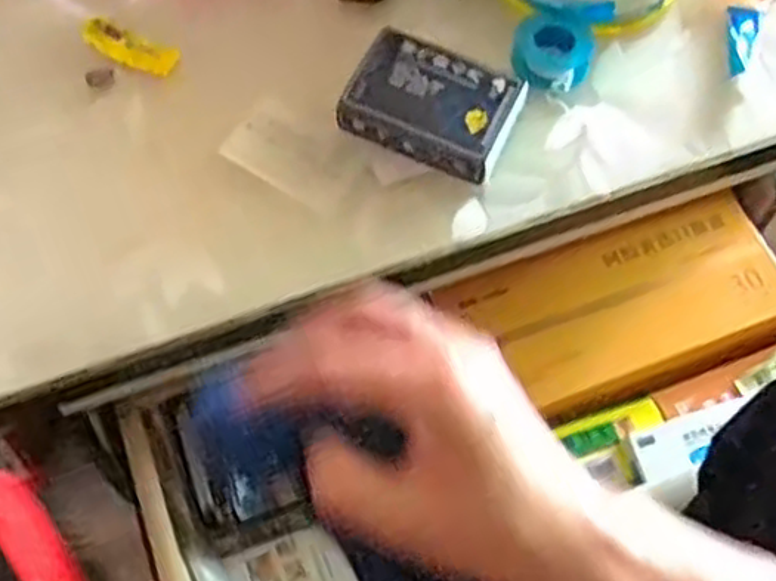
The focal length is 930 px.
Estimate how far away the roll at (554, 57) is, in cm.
61.7
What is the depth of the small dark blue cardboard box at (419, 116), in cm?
58.3
